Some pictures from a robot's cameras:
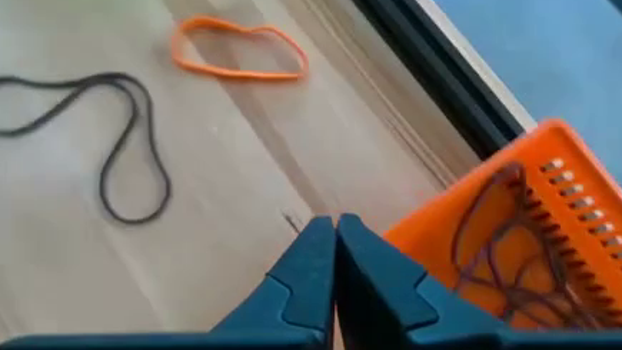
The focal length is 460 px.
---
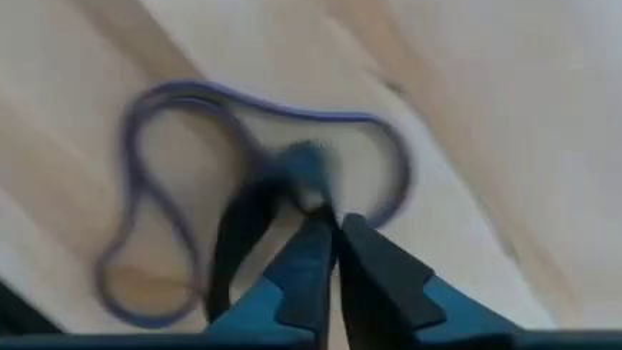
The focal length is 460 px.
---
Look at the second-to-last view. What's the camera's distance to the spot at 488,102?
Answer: Maybe 24.9 centimetres.
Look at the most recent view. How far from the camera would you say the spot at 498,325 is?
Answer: Roughly 6.2 centimetres from the viewpoint.
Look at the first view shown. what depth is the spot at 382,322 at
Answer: The camera is 6.9 centimetres from the spot at 382,322.
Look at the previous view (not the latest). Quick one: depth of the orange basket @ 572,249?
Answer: It's about 23.7 centimetres away.
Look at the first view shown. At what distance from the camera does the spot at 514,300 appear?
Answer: Close to 23.7 centimetres.
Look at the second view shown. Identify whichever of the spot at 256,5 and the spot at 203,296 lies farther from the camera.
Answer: I'd go with the spot at 203,296.
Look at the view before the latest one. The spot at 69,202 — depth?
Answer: About 21.7 centimetres.
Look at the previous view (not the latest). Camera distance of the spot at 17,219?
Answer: That's 21.1 centimetres.
